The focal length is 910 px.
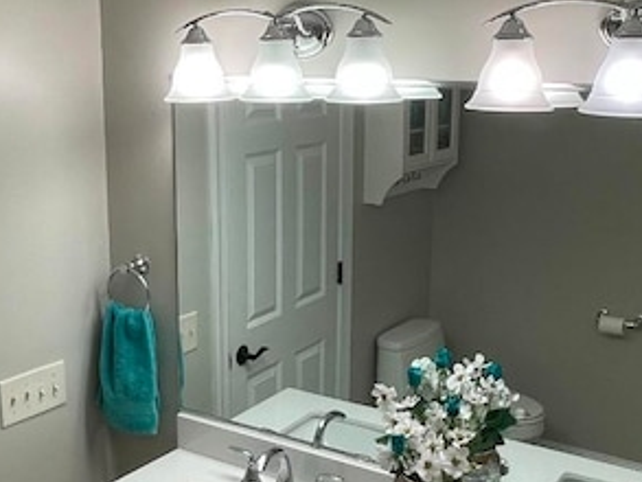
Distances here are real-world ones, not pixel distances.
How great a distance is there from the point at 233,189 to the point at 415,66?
23.4 inches

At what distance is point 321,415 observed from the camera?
2.18 meters

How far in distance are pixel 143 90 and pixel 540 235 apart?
40.2 inches

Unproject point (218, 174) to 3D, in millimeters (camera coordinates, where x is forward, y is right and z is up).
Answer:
(2235, -254, 163)

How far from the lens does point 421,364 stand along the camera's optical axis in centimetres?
190

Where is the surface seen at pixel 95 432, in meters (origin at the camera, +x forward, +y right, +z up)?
(2.44, -0.61, -0.52)

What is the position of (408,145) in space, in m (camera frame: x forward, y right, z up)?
(1.96, 0.19, 0.20)

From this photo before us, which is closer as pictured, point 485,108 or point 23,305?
point 485,108

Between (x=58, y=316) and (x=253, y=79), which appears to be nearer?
(x=253, y=79)

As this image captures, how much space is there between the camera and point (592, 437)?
1882 mm

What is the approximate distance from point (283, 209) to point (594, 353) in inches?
30.8

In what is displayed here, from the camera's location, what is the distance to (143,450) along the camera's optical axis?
2.46 m

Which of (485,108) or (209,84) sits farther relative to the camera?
(209,84)

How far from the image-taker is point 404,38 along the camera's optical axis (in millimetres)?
1855

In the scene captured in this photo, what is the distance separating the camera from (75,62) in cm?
222

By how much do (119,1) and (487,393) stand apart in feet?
4.18

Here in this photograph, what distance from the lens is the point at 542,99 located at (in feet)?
5.39

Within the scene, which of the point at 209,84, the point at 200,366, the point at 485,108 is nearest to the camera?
the point at 485,108

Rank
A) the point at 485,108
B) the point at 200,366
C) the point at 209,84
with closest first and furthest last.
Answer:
1. the point at 485,108
2. the point at 209,84
3. the point at 200,366

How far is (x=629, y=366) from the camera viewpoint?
1.84m

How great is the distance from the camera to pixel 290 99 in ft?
6.47

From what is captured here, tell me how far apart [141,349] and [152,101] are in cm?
62

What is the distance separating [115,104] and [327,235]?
2.13ft
